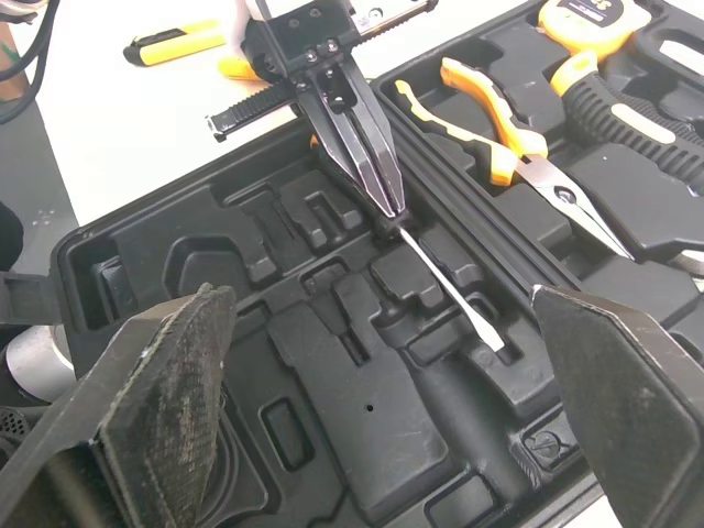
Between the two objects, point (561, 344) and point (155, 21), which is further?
point (155, 21)

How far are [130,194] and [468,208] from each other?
207mm

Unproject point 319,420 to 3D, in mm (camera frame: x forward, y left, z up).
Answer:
(173, 13, -63)

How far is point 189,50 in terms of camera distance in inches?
13.64

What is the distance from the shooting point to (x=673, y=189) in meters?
0.20

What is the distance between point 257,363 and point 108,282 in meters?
0.10

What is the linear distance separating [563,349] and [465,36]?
0.795 ft

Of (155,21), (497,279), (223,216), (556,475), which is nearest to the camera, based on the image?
(556,475)

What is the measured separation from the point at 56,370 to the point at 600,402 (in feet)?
1.23

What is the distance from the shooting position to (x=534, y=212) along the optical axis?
0.20 meters

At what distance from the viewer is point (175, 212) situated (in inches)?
9.33

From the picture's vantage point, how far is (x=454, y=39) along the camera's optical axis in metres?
0.27

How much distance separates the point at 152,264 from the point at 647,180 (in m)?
0.25

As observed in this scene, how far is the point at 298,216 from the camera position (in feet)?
0.75

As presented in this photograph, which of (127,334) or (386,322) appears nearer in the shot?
(127,334)

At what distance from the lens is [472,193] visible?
21.2cm

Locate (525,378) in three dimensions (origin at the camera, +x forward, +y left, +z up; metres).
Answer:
(0.167, -0.068, -0.045)

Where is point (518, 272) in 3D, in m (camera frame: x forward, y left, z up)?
(0.187, -0.073, -0.003)

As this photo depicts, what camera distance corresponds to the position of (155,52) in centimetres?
34.2

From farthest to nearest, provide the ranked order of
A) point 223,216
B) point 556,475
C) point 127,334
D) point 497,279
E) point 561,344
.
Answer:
point 223,216, point 497,279, point 556,475, point 561,344, point 127,334

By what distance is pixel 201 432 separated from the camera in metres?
0.08

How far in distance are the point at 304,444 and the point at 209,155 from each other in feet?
0.64

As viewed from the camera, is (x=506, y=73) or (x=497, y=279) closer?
(x=497, y=279)
